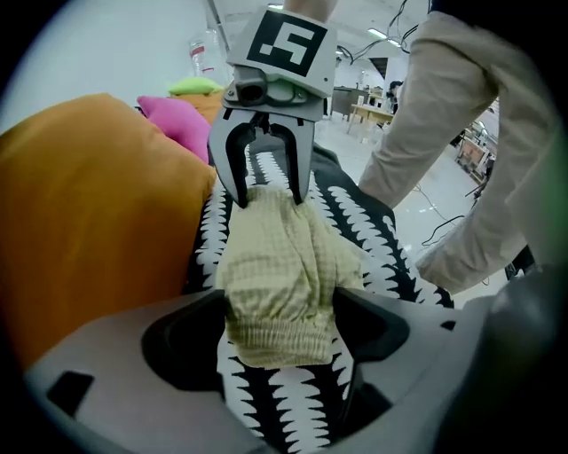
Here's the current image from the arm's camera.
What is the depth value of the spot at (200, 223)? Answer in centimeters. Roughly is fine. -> approximately 20 cm
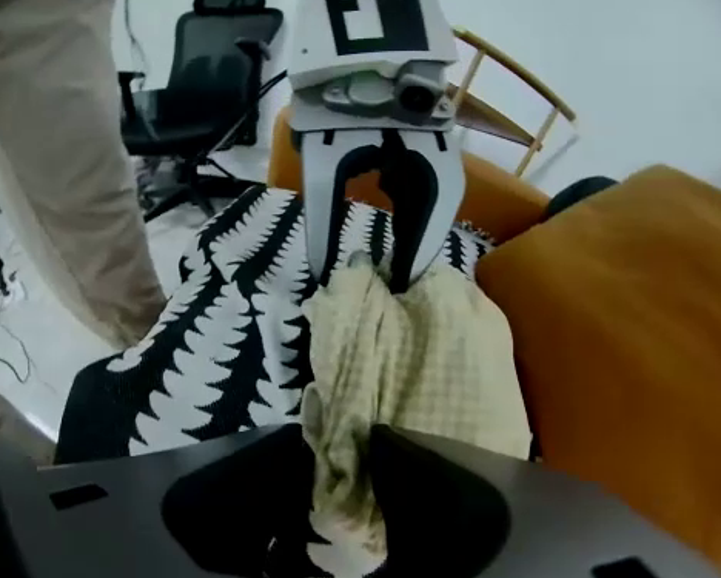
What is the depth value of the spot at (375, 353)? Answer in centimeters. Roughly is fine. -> approximately 12 cm
